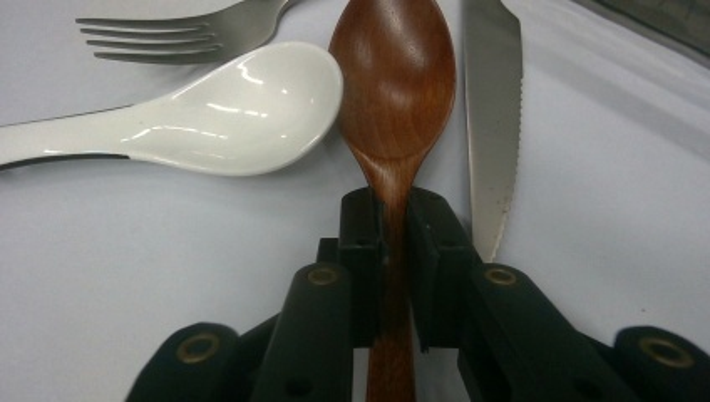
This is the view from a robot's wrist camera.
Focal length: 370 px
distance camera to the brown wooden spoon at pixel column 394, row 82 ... 10 centimeters
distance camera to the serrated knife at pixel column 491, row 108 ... 12 centimeters
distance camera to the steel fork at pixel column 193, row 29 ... 14 centimeters
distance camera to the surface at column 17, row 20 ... 14 centimeters
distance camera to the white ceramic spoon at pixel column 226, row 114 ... 11 centimeters
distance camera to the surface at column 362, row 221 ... 8 centimeters
